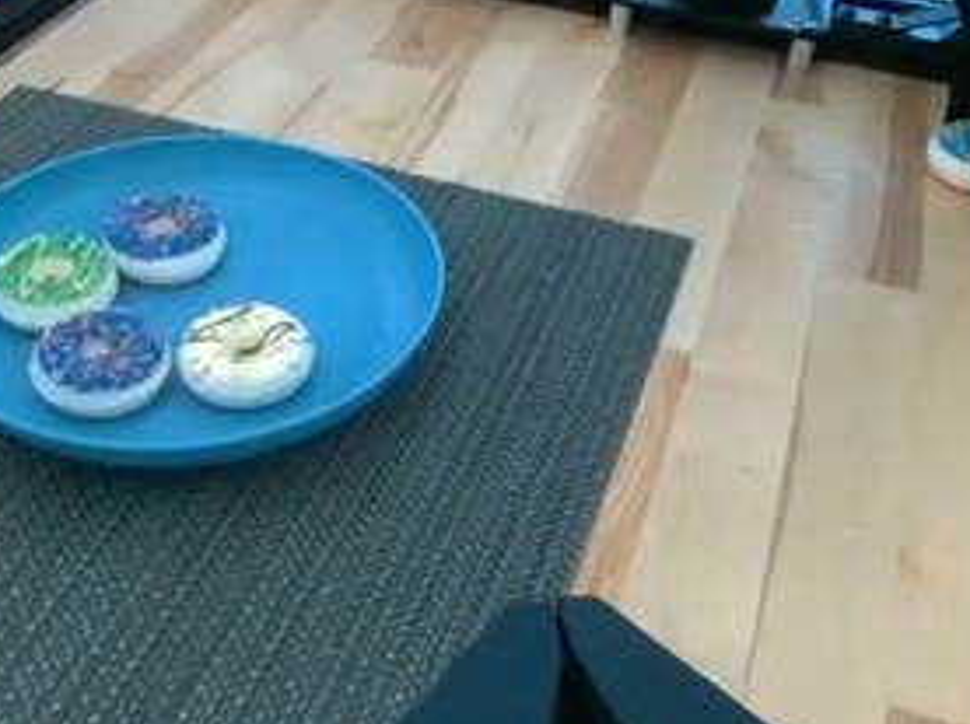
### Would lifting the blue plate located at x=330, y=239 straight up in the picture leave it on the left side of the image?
Yes.

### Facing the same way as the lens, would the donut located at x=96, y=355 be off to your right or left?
Left.

